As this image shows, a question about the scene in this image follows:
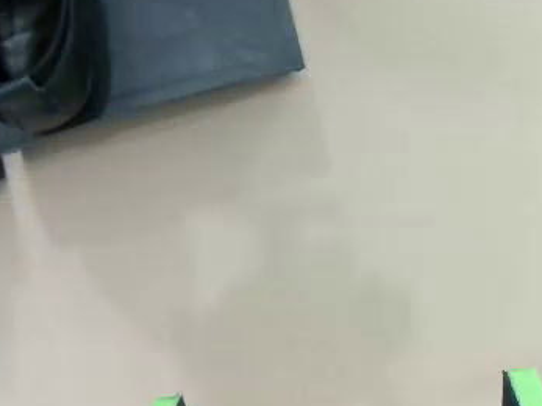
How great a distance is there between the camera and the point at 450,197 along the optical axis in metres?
0.40

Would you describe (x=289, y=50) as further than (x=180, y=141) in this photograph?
No

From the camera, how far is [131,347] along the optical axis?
0.41m

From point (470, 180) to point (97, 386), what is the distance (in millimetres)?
321

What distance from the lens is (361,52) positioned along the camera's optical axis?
0.41 m

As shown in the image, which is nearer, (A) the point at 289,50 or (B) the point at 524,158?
(A) the point at 289,50

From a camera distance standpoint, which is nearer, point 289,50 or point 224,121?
point 289,50

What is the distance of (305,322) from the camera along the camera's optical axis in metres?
0.40

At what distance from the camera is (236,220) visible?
1.340 feet

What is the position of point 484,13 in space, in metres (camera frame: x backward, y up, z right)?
(-0.402, 0.150, 0.162)

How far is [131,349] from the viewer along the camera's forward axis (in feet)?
1.34

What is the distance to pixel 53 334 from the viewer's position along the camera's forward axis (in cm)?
41.6

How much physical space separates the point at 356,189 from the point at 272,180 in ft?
0.20

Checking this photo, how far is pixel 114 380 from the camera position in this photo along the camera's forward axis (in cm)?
40.8

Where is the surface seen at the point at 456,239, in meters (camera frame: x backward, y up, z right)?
(-0.392, -0.026, 0.133)

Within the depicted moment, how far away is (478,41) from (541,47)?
5.2 cm

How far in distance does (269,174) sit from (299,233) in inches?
1.88

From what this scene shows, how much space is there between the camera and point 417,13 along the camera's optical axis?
40.7 cm

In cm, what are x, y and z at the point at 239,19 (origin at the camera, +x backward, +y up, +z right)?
(-34.4, 11.5, -2.1)

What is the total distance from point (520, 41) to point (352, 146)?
15.8 cm

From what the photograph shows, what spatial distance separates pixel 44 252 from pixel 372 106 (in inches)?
10.75
